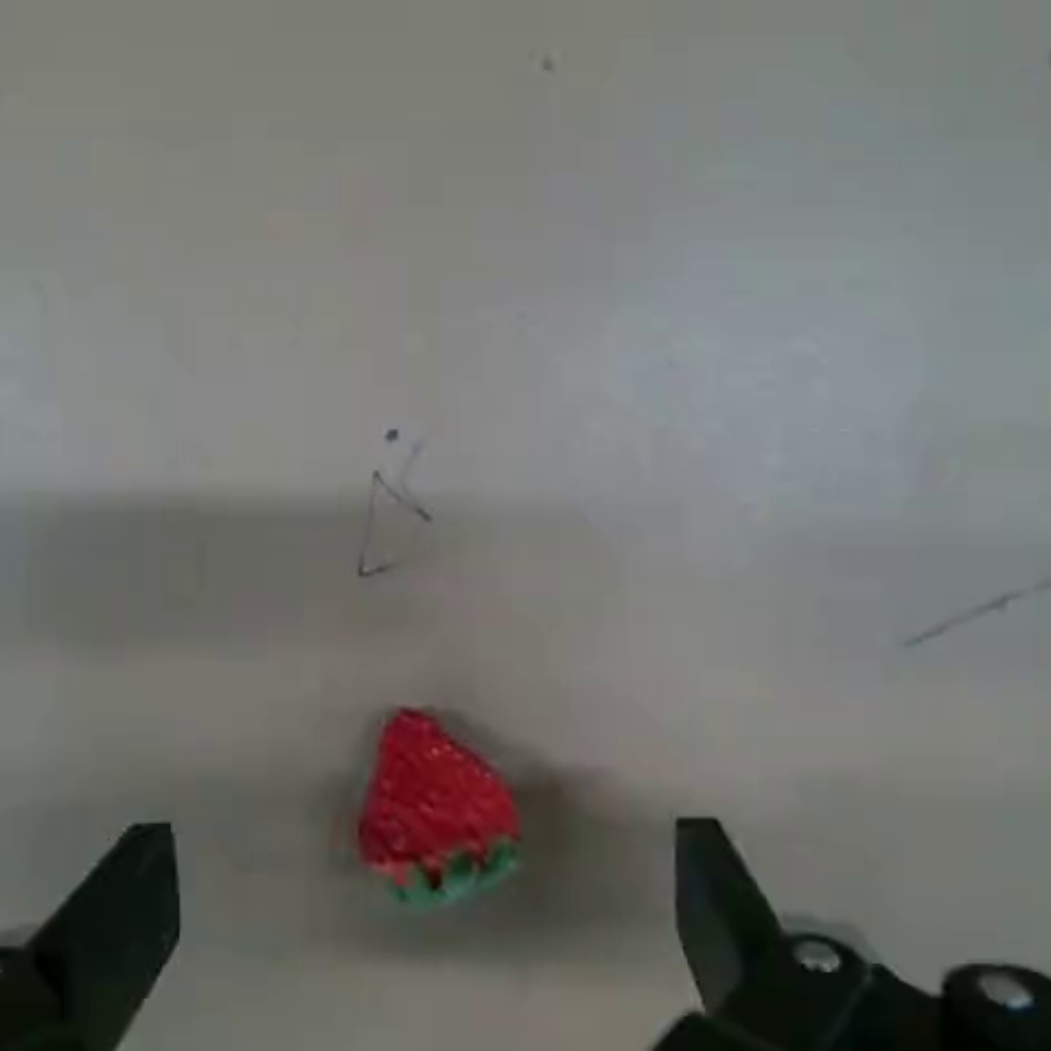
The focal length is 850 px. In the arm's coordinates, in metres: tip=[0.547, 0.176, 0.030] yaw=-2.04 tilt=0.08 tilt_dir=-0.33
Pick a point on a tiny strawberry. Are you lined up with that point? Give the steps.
Tiny strawberry: pixel (434, 809)
Going straight down, the gripper lands at: (435, 817)
Error right in the image ≈ 0.000 m
Error up in the image ≈ 0.001 m
Image right, in the arm's axes = (cos(yaw), sin(yaw)) = (cos(-2.04), sin(-2.04)) = (-0.452, -0.892)
Image up, in the arm's axes = (-sin(yaw), cos(yaw)) = (0.892, -0.452)
Move = error right × image right + error up × image up = 0.000 × (-0.452, -0.892) + 0.001 × (0.892, -0.452) = (0.001, 0.000) m
Goal = tip + move = (0.547, 0.176) + (0.001, 0.000) = (0.548, 0.176) m
Length of the move = √(0.001² + 0.000²) = 0.001 m
Lined up (within 0.02 m)? 0.001 < 0.02, so yes
